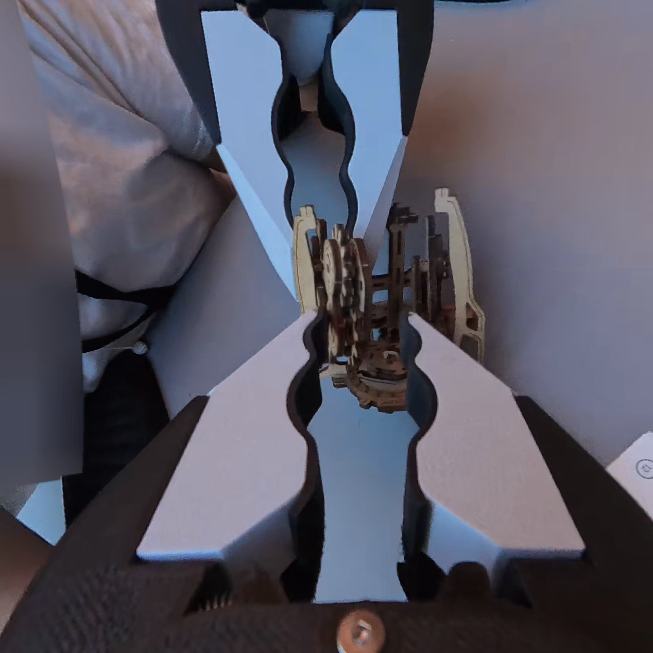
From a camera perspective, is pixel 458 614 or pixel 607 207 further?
pixel 607 207

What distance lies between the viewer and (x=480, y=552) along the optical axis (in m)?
0.061

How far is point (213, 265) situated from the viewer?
15.18 inches

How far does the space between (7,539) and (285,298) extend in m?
0.269

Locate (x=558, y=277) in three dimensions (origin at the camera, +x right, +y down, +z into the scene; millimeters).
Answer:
(103, -21, 175)

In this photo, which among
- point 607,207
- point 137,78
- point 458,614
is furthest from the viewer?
point 137,78

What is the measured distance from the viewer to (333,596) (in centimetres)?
19.1

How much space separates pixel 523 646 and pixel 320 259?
5.02 inches

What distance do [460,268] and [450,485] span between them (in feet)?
0.320

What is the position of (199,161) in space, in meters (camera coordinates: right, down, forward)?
(-0.114, -0.150, 0.407)

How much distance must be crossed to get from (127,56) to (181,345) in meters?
0.219

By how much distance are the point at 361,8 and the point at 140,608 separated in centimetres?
18.2

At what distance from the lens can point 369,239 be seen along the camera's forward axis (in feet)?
0.545

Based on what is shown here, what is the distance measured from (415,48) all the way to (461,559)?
165mm

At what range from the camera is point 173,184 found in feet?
1.228

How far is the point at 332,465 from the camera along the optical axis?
22.0 cm

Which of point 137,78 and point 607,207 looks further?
point 137,78

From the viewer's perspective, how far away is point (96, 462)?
0.357 meters

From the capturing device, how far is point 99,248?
346 millimetres

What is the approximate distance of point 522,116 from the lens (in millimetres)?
219

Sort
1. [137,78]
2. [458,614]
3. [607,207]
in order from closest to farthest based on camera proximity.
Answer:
[458,614] < [607,207] < [137,78]

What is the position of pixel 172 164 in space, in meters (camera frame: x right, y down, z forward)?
(-0.128, -0.136, 0.379)
